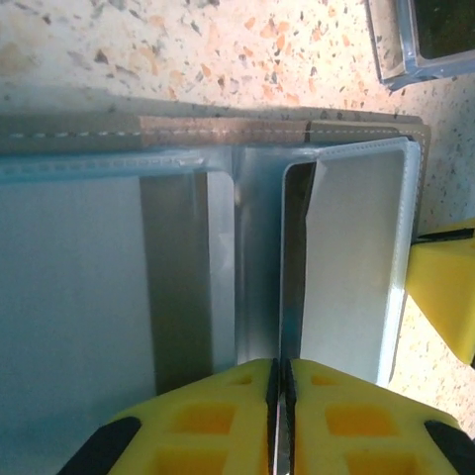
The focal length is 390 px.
Sweeping the thin leaf near 279,257 away from the whitish pocket near 351,257 means moving it which way in the image, right or left?
=> left
Which half of the frame is the worse place to drop a tool that must not touch the whitish pocket near 351,257, left or right?
=> right
